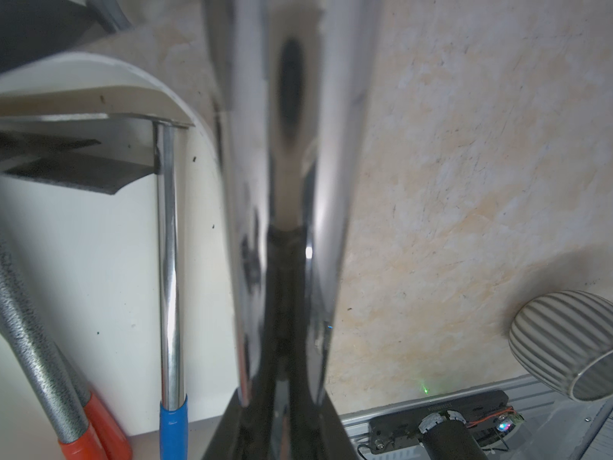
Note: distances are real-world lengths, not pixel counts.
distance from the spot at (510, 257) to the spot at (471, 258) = 4.5 cm
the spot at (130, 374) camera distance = 24.8 cm
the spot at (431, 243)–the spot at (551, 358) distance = 16.8 cm
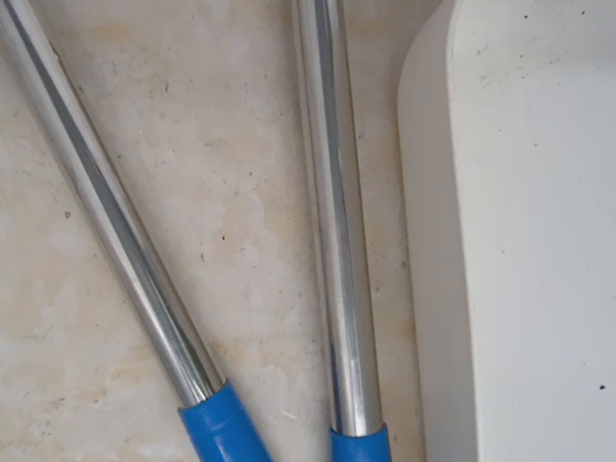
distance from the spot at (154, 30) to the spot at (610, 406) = 25.8 cm
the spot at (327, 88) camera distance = 24.8 cm
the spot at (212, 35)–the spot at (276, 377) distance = 14.3 cm
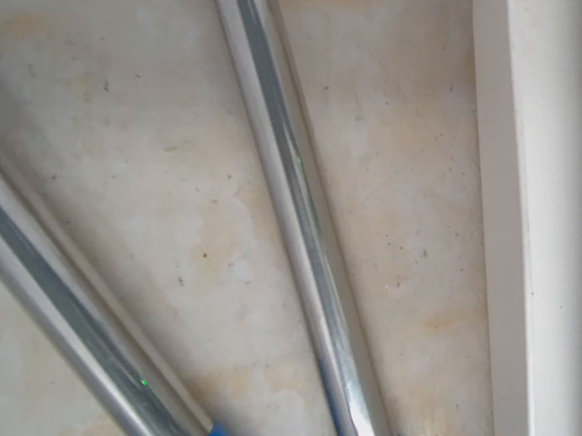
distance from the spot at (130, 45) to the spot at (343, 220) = 9.6 cm
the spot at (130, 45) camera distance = 22.4 cm
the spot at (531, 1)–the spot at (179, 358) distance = 18.9 cm
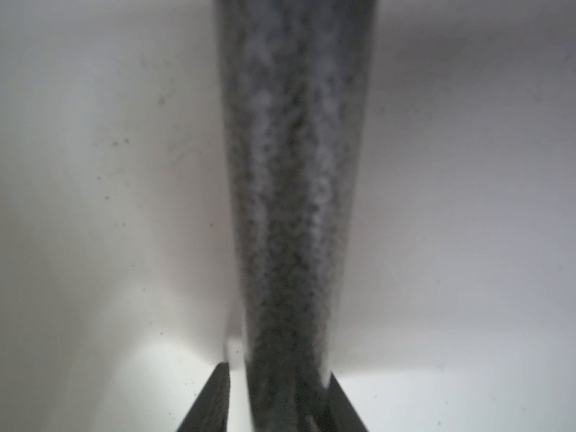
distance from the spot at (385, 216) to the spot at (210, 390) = 7.3 cm
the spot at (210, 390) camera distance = 7.3 cm
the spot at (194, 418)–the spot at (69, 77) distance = 9.0 cm
